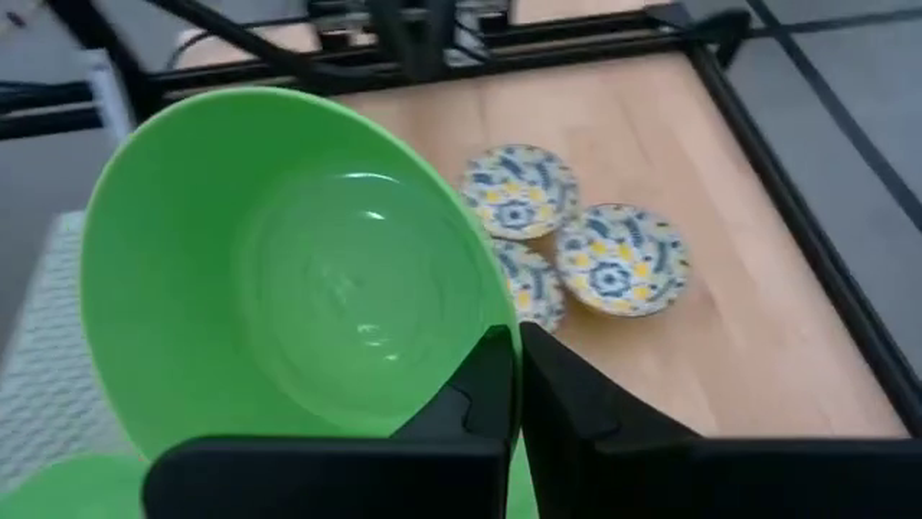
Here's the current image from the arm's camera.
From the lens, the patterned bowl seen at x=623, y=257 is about 49 cm away.
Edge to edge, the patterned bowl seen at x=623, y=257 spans 12 cm.
